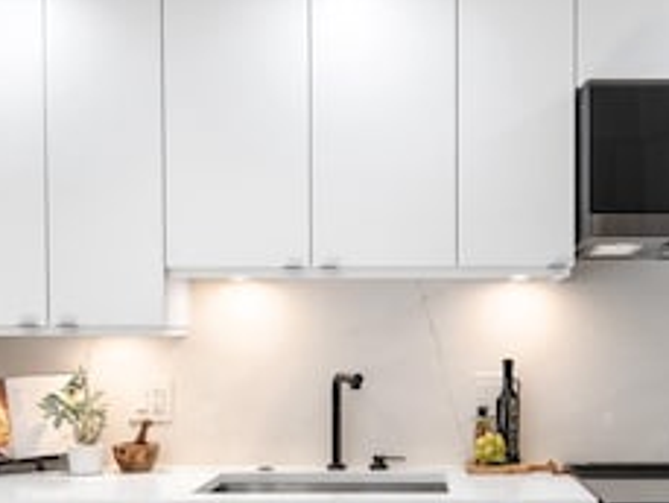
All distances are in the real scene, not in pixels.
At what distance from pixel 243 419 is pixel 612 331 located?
1096mm

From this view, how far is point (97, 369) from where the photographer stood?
347 cm

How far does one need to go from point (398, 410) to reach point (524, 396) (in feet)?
1.20

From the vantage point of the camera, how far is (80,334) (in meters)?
3.21

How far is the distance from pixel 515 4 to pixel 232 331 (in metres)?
1.20

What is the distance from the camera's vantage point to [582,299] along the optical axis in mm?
3386

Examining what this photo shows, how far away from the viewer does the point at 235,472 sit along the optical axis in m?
3.34

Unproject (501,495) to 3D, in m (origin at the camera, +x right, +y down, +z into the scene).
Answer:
(0.39, 0.57, 2.73)

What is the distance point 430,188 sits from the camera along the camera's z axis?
3113 millimetres

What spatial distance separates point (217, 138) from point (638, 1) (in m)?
1.14

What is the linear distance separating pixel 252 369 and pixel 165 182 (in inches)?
24.7

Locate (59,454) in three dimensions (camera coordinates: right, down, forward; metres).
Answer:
(-0.77, 0.57, 3.33)

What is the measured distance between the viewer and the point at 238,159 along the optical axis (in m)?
3.15

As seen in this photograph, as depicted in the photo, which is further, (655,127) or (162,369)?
(162,369)

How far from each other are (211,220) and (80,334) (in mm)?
473

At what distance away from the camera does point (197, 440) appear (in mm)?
3440

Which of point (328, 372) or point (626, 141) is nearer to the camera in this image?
point (626, 141)

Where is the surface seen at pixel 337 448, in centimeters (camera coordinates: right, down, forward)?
(1, 56, 333)

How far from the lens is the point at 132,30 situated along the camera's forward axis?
3.19 metres

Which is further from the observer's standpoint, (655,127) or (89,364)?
(89,364)

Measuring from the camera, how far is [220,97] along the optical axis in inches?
125
